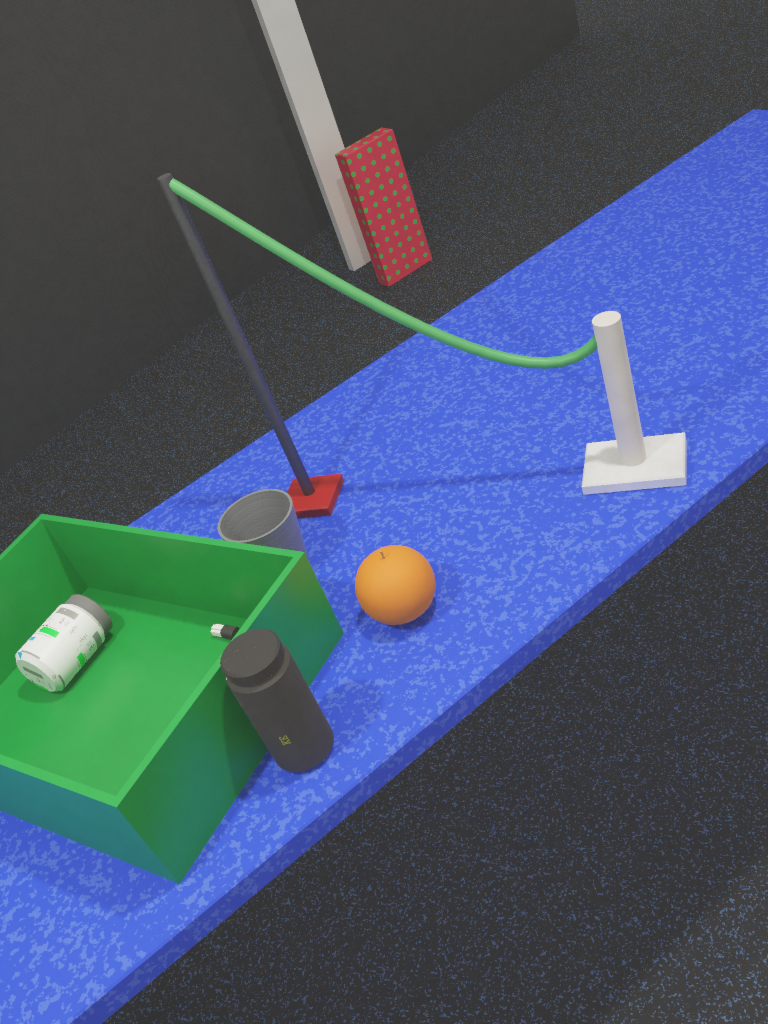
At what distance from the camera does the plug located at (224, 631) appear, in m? 1.084 metres
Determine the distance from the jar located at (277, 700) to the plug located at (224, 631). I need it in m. 0.244 metres
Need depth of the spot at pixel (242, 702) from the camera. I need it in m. 0.862 metres
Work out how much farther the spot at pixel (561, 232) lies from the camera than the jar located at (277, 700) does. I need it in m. 2.719 metres
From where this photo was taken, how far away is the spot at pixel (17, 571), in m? 1.160 metres
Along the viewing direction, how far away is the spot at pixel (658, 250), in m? 1.462 metres
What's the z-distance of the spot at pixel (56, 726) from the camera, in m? 1.070 metres
